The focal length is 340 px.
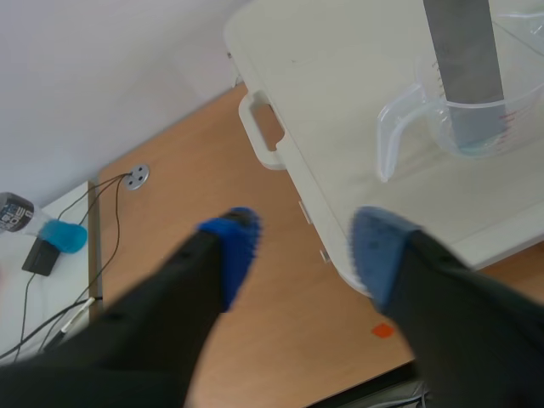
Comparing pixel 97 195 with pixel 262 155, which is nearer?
pixel 262 155

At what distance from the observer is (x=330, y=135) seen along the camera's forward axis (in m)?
0.372

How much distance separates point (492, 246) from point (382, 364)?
0.254 meters

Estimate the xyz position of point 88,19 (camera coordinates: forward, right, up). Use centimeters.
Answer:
(62.0, -34.8, 35.8)

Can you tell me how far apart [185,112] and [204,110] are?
55mm

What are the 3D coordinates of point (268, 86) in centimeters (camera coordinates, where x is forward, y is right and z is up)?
(44.6, -0.9, 16.6)

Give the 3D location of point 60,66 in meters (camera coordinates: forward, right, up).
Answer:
(0.664, -0.429, 0.289)

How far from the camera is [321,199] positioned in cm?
33.8

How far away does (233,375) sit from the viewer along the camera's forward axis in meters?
0.512

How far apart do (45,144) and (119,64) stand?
0.273 metres

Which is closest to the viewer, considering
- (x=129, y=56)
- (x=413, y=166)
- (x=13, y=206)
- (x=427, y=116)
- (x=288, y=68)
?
(x=427, y=116)

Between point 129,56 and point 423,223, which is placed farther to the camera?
point 129,56

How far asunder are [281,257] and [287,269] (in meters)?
0.023

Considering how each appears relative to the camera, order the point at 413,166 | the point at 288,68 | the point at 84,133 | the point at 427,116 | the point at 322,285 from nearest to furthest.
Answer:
the point at 427,116 → the point at 413,166 → the point at 288,68 → the point at 322,285 → the point at 84,133

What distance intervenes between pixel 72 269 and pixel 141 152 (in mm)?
319

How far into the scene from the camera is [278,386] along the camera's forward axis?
0.483 meters

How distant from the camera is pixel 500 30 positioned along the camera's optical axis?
0.350 m

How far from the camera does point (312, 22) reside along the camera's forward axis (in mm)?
474

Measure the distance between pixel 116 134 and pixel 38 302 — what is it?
0.421 m

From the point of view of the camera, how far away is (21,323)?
0.715 m

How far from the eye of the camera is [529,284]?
41.7 cm

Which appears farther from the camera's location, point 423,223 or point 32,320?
point 32,320

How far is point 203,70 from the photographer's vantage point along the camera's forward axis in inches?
30.45
